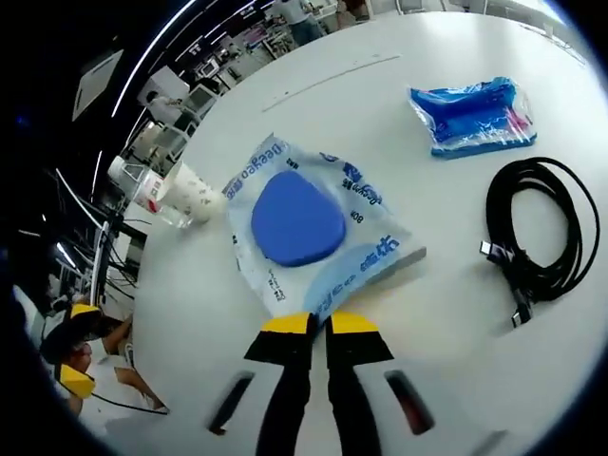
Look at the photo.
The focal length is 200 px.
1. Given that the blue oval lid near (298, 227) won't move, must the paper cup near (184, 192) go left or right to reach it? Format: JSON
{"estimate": "right"}
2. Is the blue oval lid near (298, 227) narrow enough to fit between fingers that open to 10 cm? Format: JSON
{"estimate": true}
